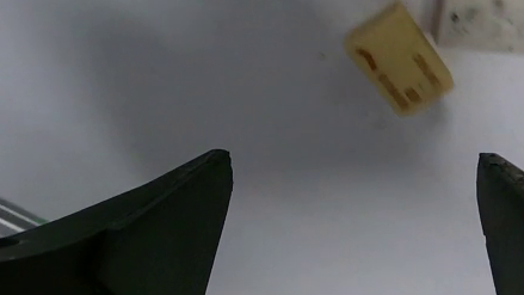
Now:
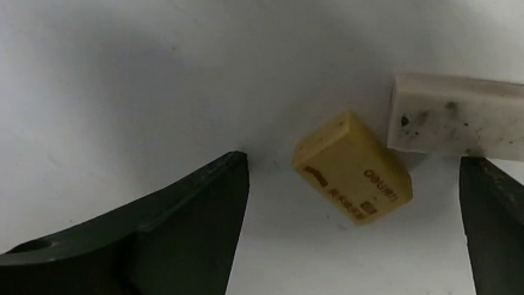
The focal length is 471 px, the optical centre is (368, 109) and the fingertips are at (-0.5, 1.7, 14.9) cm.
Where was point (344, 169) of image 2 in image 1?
[393, 54]
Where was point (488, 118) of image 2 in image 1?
out of view
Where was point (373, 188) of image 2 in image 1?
[419, 73]
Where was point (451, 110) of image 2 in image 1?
[497, 7]
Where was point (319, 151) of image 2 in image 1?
[371, 34]
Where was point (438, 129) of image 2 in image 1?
[485, 26]
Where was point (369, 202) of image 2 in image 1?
[414, 89]
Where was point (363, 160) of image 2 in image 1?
[412, 45]
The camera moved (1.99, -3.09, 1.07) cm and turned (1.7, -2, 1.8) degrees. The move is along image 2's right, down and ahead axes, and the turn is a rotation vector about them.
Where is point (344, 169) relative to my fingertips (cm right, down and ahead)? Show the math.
In image 1: (393, 54)
Lens distortion: small
With the camera's turn undone = (393, 54) rotated by (-1.7, 2, -1.8) degrees = (408, 67)
Parallax in y = 67 - 169 = -102 px
Pixels from centre = 67 - 109 = -42 px
Depth = (focal length * move down - pixels from centre * move ahead) / parallax = (471 * (-3.09) - (-42) * 1.07) / (-102) = (-1455.39 - (-44.94)) / (-102) = -1410.45 / (-102) = 13.8 cm
Right of the camera = (x - centre x) * depth / focal length = (344 - 368) * 13.8 / 471 = -0.7 cm
Down from the camera = (y - centre y) * depth / focal length = (169 - 109) * 13.8 / 471 = 1.8 cm
From the fingertips = (right, down, depth) - fingertips = (-0.7, 1.8, 13.8) - (-0.5, 1.7, 14.9) = (-0.2, 0.1, -1.1) cm
Is that point where the fingertips would close? yes
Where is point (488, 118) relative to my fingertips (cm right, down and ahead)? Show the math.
In image 1: out of view, so can't triangulate
Estimated depth ~ 13.3 cm
Right of the camera = (x - centre x) * depth / focal length = (488 - 368) * 13.3 / 471 = 3.4 cm
Down from the camera = (y - centre y) * depth / focal length = (118 - 109) * 13.3 / 471 = 0.3 cm
From the fingertips = (right, down, depth) - fingertips = (3.4, 0.3, 13.3) - (-0.5, 1.7, 14.9) = (3.9, -1.4, -1.6) cm
Is that point where the fingertips would close? no
